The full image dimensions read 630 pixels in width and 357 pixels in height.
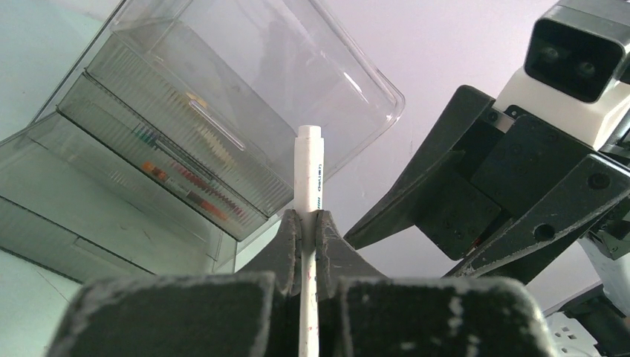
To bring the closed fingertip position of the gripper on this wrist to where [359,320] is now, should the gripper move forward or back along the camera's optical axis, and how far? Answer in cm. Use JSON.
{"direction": "back", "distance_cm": 11.8}

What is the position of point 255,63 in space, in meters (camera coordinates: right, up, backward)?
(-0.087, 0.165, -0.455)

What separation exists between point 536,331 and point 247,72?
0.476 meters

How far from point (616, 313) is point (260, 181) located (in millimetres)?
458

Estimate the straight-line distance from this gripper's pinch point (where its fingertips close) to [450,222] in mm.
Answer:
106

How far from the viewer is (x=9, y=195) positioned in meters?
0.280

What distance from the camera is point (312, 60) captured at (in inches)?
17.49

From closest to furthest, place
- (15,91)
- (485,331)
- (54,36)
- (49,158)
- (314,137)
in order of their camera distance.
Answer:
(485,331), (314,137), (49,158), (15,91), (54,36)

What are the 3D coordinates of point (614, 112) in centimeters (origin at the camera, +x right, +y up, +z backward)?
(15.1, 3.4, -16.0)

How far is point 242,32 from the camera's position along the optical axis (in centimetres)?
43.7

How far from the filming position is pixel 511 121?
182mm

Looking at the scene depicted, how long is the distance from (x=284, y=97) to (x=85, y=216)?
28.6 centimetres

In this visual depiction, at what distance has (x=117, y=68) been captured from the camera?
29.1 centimetres

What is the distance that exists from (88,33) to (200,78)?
29.3cm

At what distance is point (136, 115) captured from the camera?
31.3 centimetres

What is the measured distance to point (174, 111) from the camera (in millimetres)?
314

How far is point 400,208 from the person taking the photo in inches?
7.41

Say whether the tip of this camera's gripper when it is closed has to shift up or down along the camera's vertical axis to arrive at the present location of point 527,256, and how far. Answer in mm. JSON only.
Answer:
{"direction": "down", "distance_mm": 24}

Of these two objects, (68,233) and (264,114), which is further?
(264,114)

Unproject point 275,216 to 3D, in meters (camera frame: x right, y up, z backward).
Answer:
(-0.050, -0.044, -0.388)

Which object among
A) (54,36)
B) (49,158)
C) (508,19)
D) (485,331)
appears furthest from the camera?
(508,19)

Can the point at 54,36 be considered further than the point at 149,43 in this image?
Yes

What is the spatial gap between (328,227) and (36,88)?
0.455 metres

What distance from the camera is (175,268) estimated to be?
0.371 m

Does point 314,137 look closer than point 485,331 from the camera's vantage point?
No

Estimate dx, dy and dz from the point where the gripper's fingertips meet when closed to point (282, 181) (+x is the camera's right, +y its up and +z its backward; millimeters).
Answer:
(-37, 16, -218)
